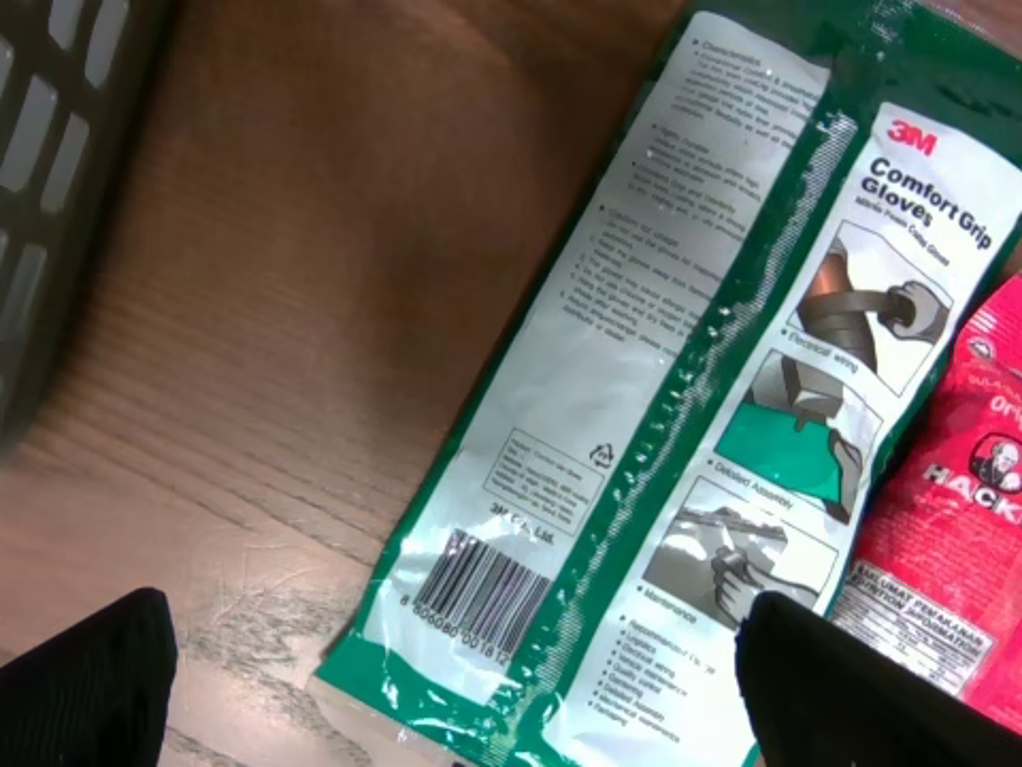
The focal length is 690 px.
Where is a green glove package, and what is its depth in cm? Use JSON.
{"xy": [842, 150], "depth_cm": 22.2}
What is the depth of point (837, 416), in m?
0.219
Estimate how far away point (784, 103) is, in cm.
22.5
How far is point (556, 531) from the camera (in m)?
0.223
